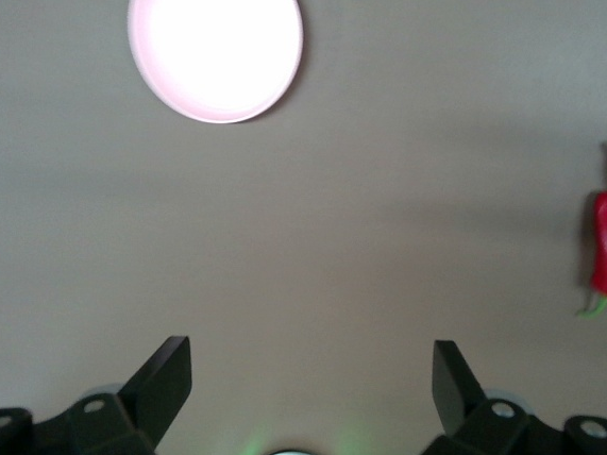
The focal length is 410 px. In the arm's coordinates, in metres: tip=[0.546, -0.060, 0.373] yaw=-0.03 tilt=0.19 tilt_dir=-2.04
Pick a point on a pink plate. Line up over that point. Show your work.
Pink plate: pixel (216, 33)
Spot straight below the gripper: (353, 181)
Offset right in the image: about -0.158 m
Offset up in the image: about 0.178 m
Image right, in the arm's axes = (cos(yaw), sin(yaw)) = (cos(-0.03), sin(-0.03)) = (1.000, -0.030)
Image up, in the arm's axes = (-sin(yaw), cos(yaw)) = (0.030, 1.000)
Move = offset right * image right + offset up * image up = -0.158 * (1.000, -0.030) + 0.178 * (0.030, 1.000) = (-0.153, 0.183) m
Goal = tip + move = (0.546, -0.060) + (-0.153, 0.183) = (0.393, 0.123) m
Length of the move = sqrt((-0.153)^2 + 0.183^2) = 0.239 m
Lined up already (within 0.02 m)? 0.239 >= 0.02, so no
